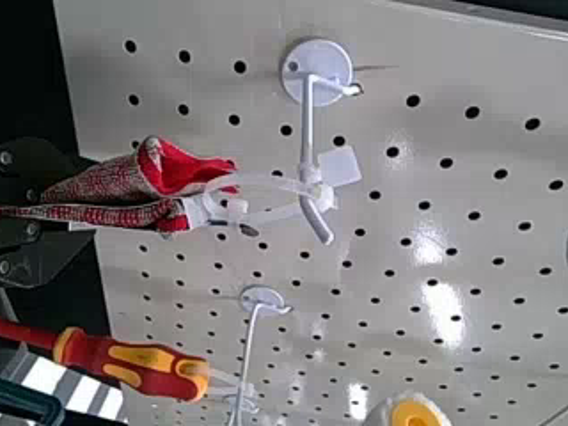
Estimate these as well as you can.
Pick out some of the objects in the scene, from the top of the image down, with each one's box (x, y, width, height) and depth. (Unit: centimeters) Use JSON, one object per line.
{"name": "silver metal object", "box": [280, 39, 82, 206], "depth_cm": 18.4}
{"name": "silver metal object", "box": [227, 286, 64, 140], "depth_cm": 29.3}

